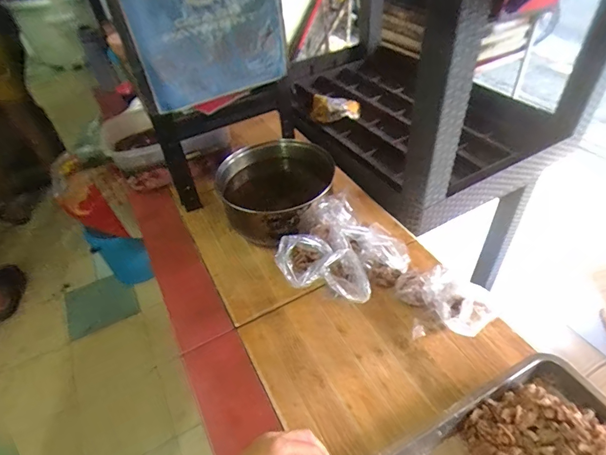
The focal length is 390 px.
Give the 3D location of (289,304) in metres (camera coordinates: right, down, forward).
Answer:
(-0.025, 0.141, 0.708)

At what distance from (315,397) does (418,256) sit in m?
0.34

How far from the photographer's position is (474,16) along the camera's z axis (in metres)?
0.59

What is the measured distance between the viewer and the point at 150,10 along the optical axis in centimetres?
56.5

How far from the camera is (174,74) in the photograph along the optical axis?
0.67m

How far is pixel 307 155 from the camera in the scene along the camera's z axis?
2.902ft

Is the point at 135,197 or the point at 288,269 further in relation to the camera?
the point at 135,197

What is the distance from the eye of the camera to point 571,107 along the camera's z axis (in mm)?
974

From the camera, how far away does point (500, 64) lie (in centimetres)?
157.8

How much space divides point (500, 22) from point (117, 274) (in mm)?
1916

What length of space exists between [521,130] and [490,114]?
11.0cm

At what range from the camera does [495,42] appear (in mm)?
1462

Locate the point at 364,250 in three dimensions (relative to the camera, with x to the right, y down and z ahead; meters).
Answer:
(0.113, 0.041, 0.708)

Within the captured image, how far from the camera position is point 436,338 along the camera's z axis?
2.091 ft

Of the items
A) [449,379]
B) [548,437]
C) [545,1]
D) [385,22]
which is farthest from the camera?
[385,22]

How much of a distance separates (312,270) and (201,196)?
429 mm

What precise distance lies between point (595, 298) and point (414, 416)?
3.793ft

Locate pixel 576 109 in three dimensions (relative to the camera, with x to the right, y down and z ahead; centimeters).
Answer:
(67.7, -29.3, 95.9)

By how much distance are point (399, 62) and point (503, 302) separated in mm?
1000

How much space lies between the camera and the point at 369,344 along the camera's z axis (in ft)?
2.10

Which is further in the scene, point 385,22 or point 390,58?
point 385,22

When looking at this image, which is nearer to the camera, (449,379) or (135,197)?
(449,379)

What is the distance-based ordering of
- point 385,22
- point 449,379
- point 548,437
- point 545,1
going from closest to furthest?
point 548,437 < point 449,379 < point 545,1 < point 385,22
